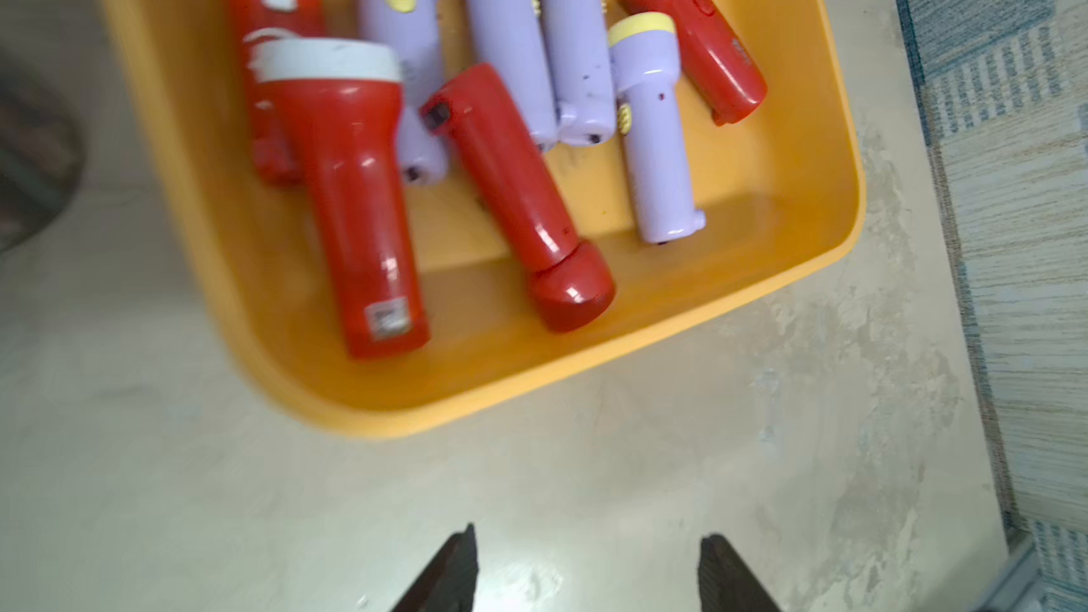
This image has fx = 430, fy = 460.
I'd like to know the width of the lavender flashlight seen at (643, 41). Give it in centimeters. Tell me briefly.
The lavender flashlight seen at (643, 41) is roughly 3.5 cm across.

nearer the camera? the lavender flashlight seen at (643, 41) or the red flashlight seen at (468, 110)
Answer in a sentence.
Comparing the lavender flashlight seen at (643, 41) with the red flashlight seen at (468, 110), the nearer to the camera is the red flashlight.

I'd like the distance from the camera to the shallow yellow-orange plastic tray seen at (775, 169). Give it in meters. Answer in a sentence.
The range from the camera to the shallow yellow-orange plastic tray seen at (775, 169) is 0.329 m.

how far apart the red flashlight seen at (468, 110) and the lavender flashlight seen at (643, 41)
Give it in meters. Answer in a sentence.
As the crow flies, the red flashlight seen at (468, 110) to the lavender flashlight seen at (643, 41) is 0.115 m.

